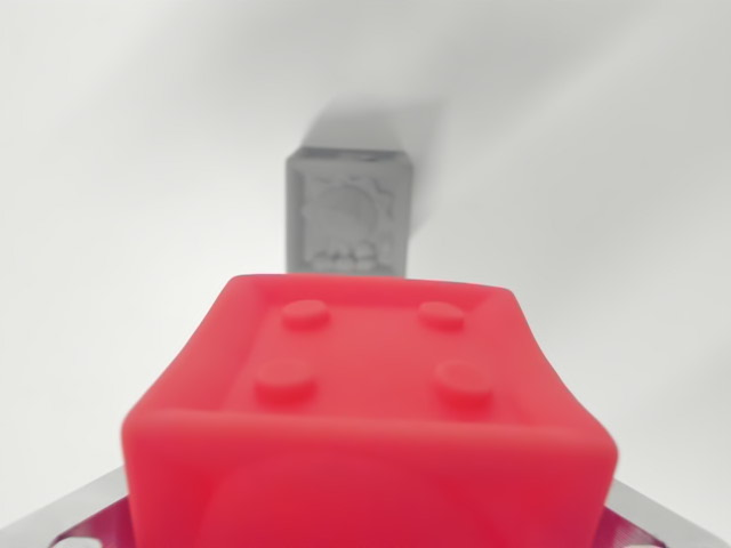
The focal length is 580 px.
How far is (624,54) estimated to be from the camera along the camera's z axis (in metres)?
0.280

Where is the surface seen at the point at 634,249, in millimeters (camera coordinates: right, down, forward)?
(138, -14, 309)

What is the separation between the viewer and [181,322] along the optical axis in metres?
0.323

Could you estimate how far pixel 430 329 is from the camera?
91 mm

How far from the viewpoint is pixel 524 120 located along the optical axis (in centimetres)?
28.9

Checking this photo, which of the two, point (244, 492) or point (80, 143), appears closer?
point (244, 492)

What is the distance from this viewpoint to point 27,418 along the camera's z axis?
0.341 meters

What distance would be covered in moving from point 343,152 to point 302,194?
1.89 inches

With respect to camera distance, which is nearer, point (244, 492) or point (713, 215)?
point (244, 492)

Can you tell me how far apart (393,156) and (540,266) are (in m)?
0.102

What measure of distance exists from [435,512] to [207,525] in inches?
1.09

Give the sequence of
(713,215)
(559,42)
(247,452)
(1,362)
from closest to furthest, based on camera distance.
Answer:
(247,452), (559,42), (713,215), (1,362)

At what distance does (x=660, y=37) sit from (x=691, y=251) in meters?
0.111

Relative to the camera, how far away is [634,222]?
0.304 meters

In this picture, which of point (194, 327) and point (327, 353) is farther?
point (194, 327)

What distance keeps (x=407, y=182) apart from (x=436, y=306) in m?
0.160

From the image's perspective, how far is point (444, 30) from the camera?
0.277m

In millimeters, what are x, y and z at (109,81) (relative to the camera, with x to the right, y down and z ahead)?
(-130, -95, 284)

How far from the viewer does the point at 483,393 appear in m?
0.071

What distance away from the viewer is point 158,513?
0.230ft

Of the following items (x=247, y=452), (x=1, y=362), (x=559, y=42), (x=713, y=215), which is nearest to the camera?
(x=247, y=452)

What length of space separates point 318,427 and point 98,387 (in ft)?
1.026

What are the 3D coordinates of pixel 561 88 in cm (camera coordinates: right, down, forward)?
(9.1, -9.2, 28.5)
